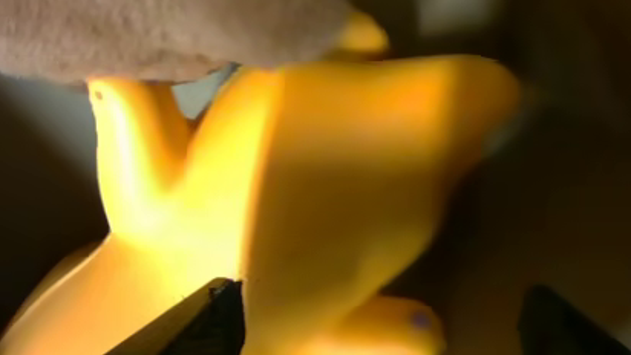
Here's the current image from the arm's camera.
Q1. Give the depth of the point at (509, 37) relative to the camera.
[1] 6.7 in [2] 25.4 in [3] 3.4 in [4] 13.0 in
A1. 1

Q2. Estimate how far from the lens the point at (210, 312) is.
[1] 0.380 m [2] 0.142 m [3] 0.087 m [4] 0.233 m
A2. 3

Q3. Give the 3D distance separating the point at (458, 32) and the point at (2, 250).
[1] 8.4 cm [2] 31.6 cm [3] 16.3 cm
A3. 3

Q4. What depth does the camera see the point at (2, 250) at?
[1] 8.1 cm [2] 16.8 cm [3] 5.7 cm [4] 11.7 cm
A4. 2

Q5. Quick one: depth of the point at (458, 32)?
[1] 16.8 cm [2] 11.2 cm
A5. 1

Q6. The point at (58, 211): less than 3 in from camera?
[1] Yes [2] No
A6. 2

